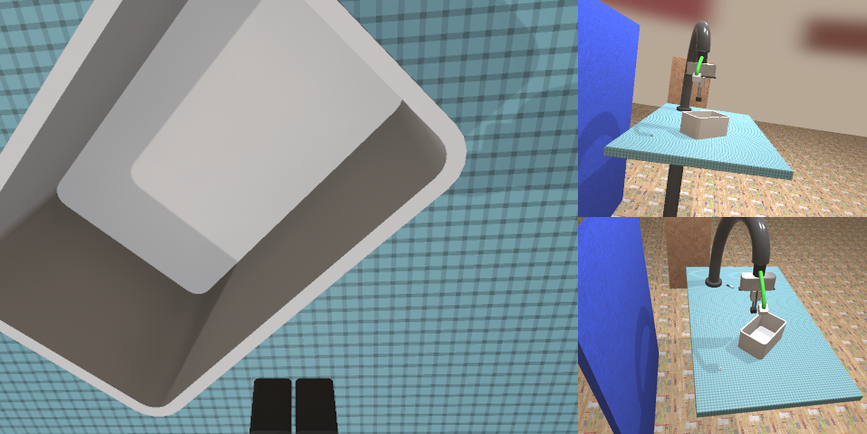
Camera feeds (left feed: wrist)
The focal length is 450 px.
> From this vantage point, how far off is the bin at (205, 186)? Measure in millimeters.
239mm
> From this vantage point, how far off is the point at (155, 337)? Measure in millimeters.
231mm
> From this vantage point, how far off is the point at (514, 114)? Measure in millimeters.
215mm
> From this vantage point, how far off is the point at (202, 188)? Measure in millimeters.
240mm
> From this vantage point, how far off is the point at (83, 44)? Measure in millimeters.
129mm
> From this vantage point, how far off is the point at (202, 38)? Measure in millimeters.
204mm
